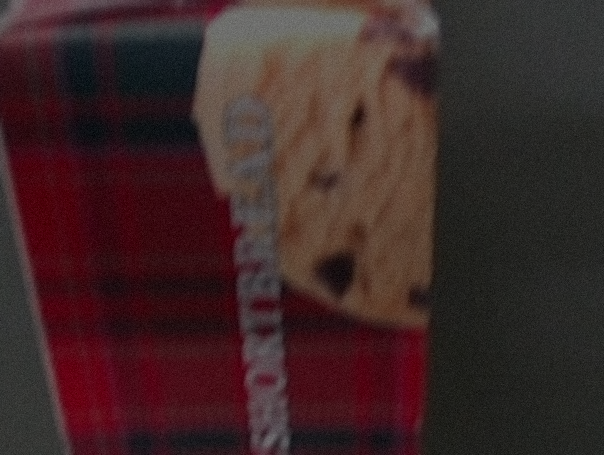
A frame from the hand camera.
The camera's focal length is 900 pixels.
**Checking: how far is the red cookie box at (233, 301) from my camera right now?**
Roughly 8.8 centimetres.

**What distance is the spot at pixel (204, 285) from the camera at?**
8.8 centimetres.

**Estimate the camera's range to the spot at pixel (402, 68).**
It's 8.0 centimetres away.

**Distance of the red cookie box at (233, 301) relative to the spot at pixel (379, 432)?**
I get 2.1 centimetres.

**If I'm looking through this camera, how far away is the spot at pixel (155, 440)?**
It's 9.5 centimetres away.

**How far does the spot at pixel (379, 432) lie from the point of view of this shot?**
It's roughly 9.3 centimetres from the lens.

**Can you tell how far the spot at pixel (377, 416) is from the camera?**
Estimated at 9.3 centimetres.

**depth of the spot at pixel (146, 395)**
9.3 centimetres or so.

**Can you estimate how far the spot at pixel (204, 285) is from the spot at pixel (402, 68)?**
Best guess: 2.8 centimetres.

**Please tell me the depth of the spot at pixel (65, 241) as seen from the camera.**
It's 8.8 centimetres away.

